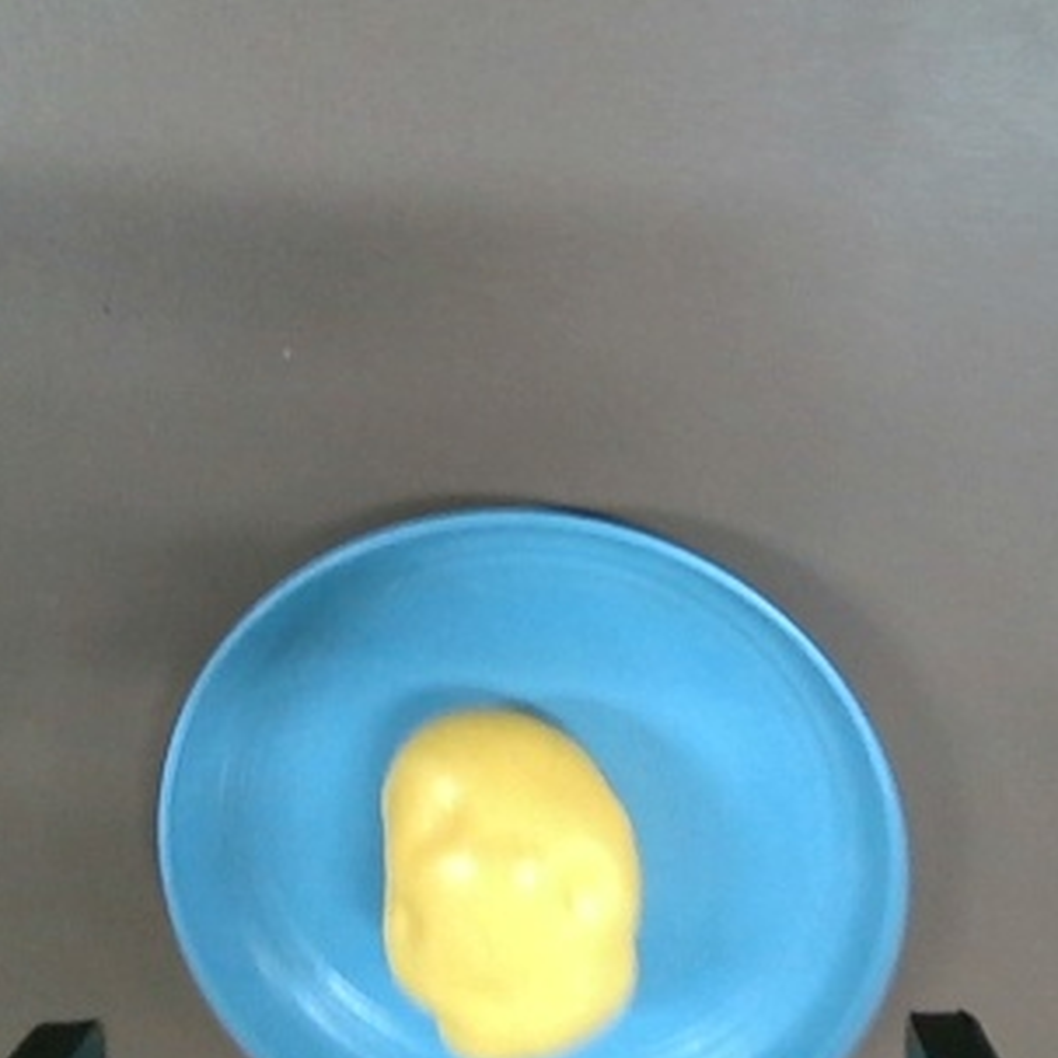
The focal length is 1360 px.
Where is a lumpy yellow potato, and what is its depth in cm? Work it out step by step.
Pixel: (515, 888)
Edge pixels: (387, 891), (639, 884)
Size in pixels = sqrt((639 - 387)^2 + (891 - 884)^2) = 252 px
Actual size ≈ 6.2 cm
Depth = focal length * actual size / size in pixels = 1360 * 6.2 / 252 = 33.5 cm
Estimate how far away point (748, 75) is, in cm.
31.9
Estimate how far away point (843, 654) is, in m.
0.356
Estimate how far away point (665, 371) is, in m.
0.340
